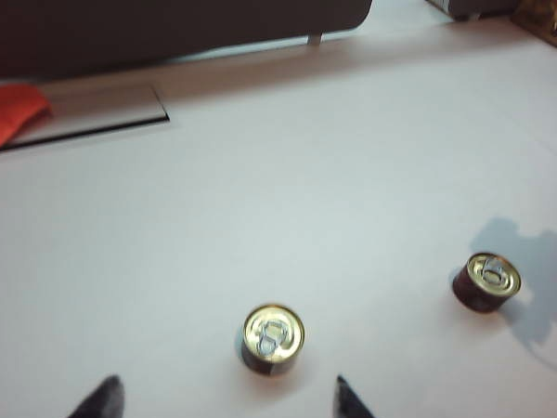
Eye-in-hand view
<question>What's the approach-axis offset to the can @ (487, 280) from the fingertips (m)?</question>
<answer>0.281</answer>
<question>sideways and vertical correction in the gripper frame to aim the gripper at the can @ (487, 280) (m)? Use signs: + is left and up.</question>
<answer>(-0.227, -0.176)</answer>
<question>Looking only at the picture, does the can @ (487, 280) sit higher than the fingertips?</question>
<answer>yes</answer>
